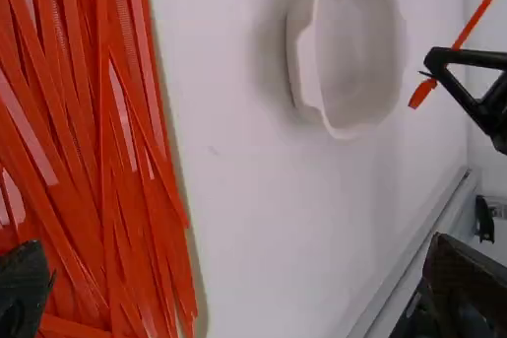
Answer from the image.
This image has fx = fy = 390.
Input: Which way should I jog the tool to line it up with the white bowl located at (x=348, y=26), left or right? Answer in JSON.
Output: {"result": "right"}
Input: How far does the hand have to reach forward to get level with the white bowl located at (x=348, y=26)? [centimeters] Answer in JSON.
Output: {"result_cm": 35.1}
